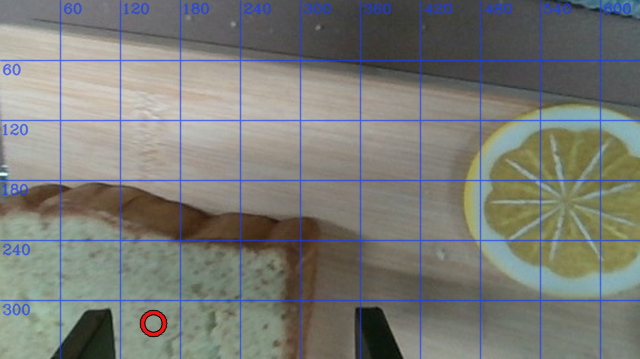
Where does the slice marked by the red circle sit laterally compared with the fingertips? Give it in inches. 1.3 left
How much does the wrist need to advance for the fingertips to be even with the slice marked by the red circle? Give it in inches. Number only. 1.6
